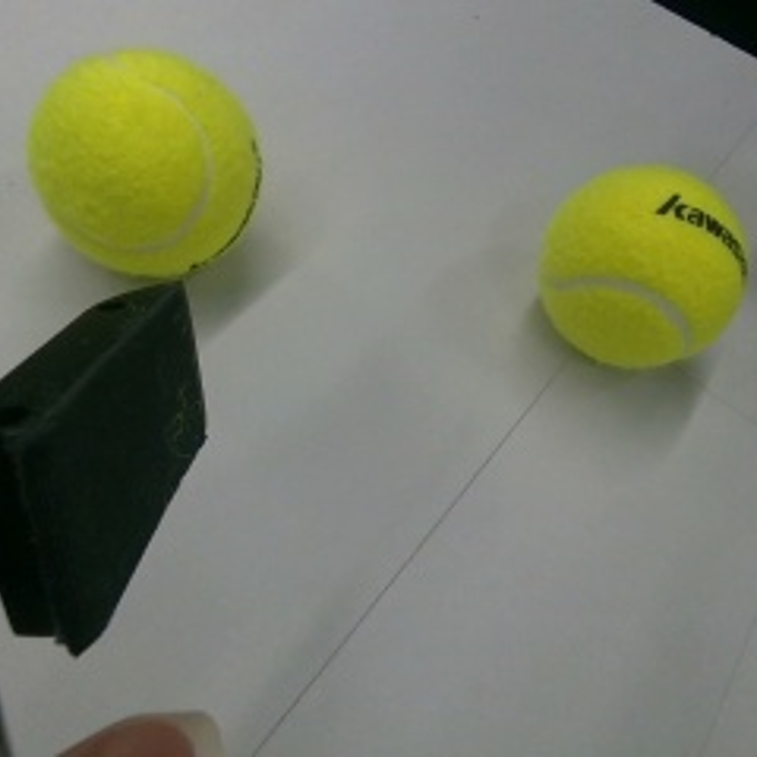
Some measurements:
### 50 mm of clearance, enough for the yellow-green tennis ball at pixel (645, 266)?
No

